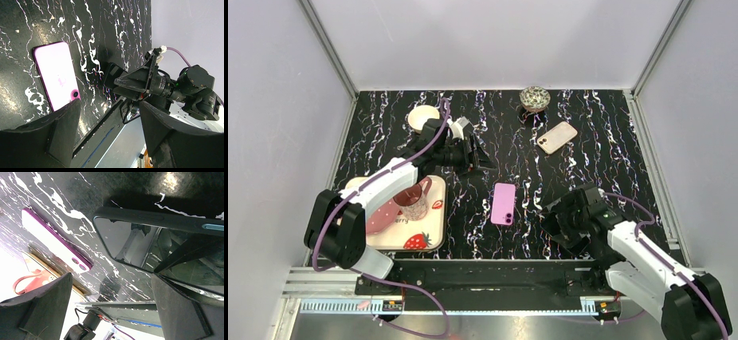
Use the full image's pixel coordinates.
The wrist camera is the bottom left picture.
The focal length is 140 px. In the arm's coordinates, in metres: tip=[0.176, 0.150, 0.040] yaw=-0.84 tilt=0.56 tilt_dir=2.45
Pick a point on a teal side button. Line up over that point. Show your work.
Teal side button: at (214, 227)
Spot straight below the gripper: (121, 261)
Gap right in the image ≈ 0.057 m
Gap up in the image ≈ 0.082 m
Image right, in the arm's axes = (cos(yaw), sin(yaw)) = (cos(-0.84), sin(-0.84)) = (0.667, -0.745)
Image up, in the arm's axes = (-sin(yaw), cos(yaw)) = (0.745, 0.667)
Move = gap right * image right + gap up * image up = 0.057 * (0.667, -0.745) + 0.082 * (0.745, 0.667) = (0.099, 0.012) m
Target = tip + move = (0.176, 0.150) + (0.099, 0.012) = (0.275, 0.162) m
Length of the move = sqrt(0.099^2 + 0.012^2) = 0.100 m
Lined up before the move (within 0.02 m)? 0.100 >= 0.02, so no
